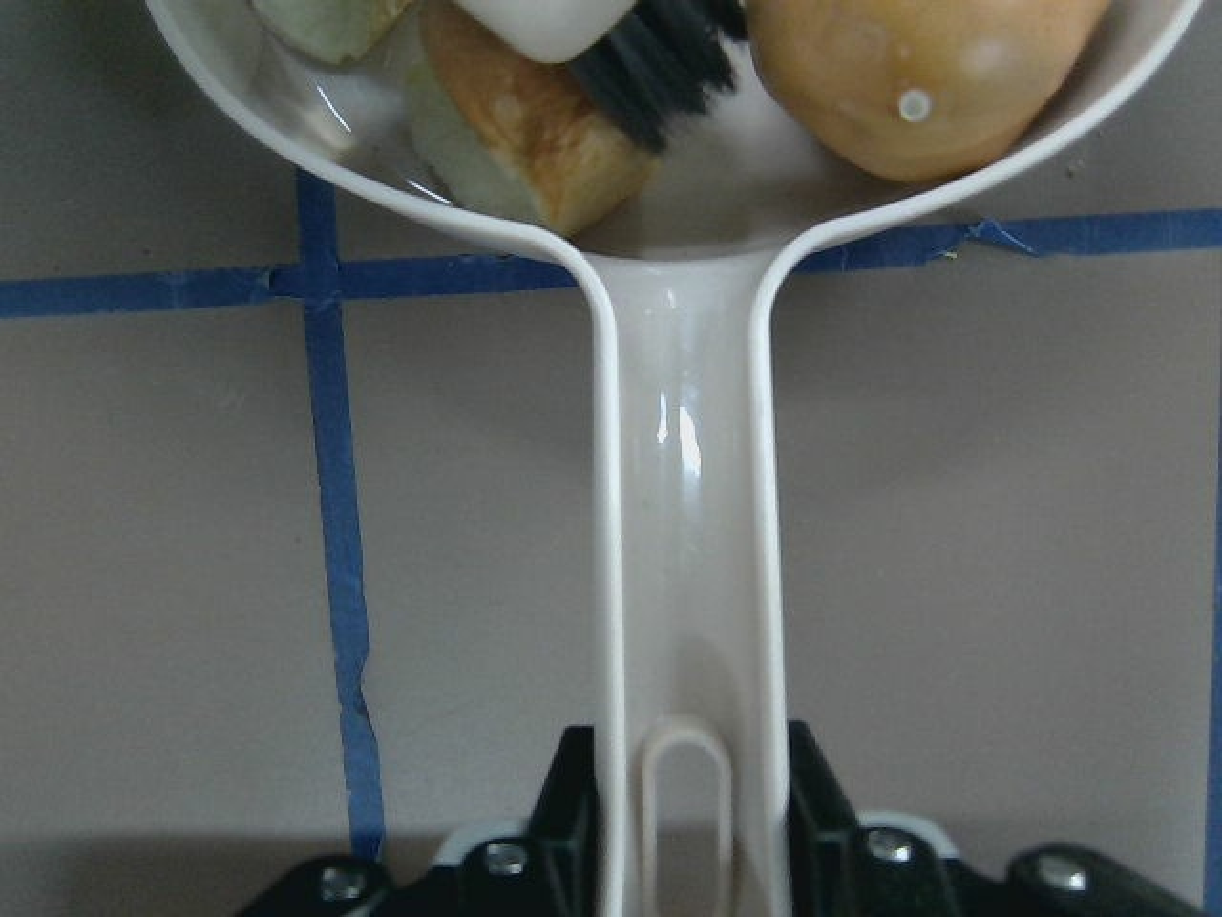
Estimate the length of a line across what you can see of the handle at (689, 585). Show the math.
Real size ≈ 2.9 cm
Edges: (598, 587), (777, 585)
Size in pixels = √((777 - 598)² + (587 - 585)²) = 179 px
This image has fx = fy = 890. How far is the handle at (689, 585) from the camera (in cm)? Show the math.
Depth = focal length · real size / size in pixels = 890 · 2.9 / 179 = 14.4 cm
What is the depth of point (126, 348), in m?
0.239
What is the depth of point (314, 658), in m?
0.247
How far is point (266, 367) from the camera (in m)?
0.238
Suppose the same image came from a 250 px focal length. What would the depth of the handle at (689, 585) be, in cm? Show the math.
Depth = focal length · real size / size in pixels = 250 · 2.9 / 179 = 4.1 cm
